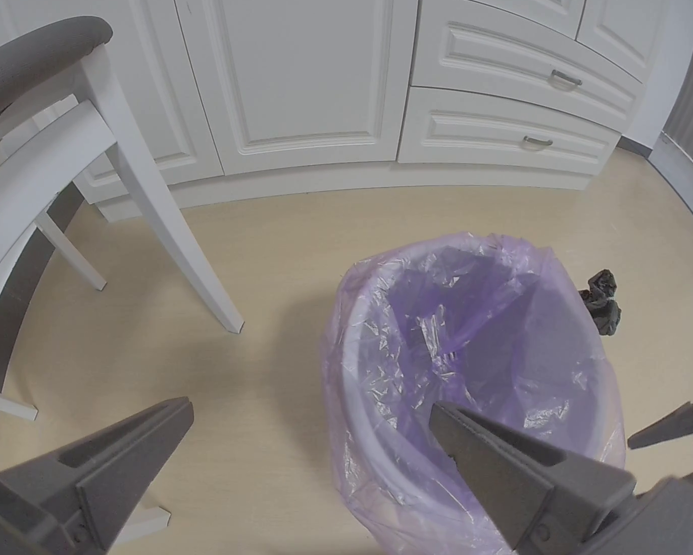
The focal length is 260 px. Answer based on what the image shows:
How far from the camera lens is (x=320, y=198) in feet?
2.057

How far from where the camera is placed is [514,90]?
45.7 cm

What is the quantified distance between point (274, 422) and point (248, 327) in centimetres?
16.6

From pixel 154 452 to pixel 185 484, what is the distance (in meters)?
0.367

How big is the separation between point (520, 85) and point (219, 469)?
914mm

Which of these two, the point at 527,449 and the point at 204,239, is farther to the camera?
the point at 204,239

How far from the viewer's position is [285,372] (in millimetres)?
391

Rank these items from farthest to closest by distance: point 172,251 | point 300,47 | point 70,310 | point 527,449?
point 70,310
point 300,47
point 172,251
point 527,449

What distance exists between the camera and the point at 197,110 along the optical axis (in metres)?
0.396

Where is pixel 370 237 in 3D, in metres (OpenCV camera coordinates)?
(0.054, -0.087, 0.566)

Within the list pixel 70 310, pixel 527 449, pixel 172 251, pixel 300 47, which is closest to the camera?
pixel 527 449

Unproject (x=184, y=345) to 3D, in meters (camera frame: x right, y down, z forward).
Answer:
(-0.282, 0.122, 0.397)

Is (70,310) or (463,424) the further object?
(70,310)

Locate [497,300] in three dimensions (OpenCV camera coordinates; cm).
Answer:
(13.7, 2.1, 22.3)

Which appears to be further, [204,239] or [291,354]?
[204,239]

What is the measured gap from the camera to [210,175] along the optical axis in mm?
522

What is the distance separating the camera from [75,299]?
41.6 centimetres

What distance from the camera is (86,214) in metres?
0.575

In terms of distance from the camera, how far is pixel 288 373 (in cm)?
39.1

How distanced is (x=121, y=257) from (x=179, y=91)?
408 mm

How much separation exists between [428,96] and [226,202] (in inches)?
20.93

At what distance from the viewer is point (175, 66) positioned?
316 millimetres

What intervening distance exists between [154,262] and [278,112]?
421 millimetres
